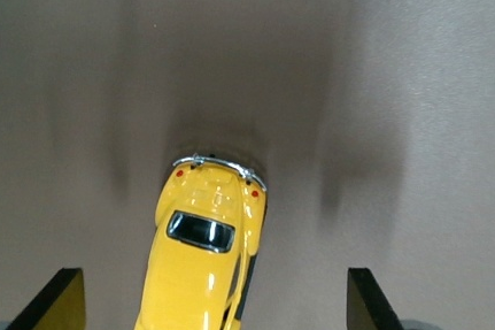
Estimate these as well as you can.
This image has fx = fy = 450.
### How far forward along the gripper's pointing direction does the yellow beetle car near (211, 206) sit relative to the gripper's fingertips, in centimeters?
1.5 cm

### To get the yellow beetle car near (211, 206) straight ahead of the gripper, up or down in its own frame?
up

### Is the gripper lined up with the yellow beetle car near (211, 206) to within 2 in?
yes

